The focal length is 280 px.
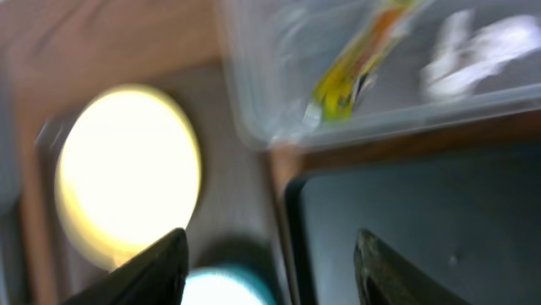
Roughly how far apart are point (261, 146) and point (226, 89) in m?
0.071

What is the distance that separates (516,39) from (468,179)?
0.111 metres

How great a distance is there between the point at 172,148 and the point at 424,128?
0.811ft

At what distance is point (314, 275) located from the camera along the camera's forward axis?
0.264m

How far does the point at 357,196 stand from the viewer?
25.5 cm

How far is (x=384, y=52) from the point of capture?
0.240 m

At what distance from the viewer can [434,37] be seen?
23.4 centimetres

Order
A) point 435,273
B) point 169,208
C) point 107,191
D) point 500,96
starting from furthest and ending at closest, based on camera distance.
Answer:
point 107,191, point 169,208, point 435,273, point 500,96

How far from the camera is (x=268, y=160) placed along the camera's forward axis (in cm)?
27.7

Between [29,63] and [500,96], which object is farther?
[29,63]

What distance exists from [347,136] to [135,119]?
0.741 feet

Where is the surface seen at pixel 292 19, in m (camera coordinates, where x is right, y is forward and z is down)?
(0.024, 0.271, -0.131)

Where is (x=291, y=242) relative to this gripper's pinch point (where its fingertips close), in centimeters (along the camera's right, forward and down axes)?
(2.3, 17.5, 5.5)

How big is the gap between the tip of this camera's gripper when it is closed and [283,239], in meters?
0.186

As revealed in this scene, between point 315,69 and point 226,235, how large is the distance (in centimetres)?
19.0

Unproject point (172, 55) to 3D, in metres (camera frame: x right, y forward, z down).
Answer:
(-0.109, 0.310, -0.109)

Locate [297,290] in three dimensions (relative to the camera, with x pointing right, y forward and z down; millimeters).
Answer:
(28, 261, 132)

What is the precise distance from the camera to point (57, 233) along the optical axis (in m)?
0.352

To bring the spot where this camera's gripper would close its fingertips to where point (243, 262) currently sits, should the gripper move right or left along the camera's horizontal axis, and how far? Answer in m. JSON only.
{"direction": "left", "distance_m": 0.025}

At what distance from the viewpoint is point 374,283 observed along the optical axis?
0.079 meters

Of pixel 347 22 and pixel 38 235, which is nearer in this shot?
pixel 347 22

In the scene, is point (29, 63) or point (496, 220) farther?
point (29, 63)

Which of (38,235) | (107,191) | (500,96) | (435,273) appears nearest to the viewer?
(500,96)

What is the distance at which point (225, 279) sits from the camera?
25.2 centimetres

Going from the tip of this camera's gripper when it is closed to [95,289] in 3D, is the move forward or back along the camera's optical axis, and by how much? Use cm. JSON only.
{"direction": "back", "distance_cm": 3.9}

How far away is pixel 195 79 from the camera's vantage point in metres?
0.300

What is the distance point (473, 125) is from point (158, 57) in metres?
0.323
